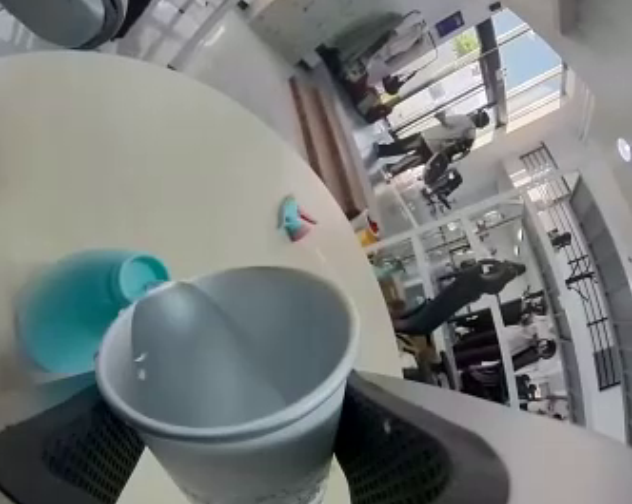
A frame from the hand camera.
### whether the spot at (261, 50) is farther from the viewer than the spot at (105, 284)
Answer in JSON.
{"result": true}

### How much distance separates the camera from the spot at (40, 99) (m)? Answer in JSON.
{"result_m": 0.170}

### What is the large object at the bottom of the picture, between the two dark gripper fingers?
It is a light grey cup with an open top.

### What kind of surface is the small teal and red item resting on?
A cream-coloured, rounded tabletop.

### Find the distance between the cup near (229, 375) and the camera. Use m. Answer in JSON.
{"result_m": 0.088}

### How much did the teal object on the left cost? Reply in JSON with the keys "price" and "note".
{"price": null, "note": "The price can't be told from the photo."}

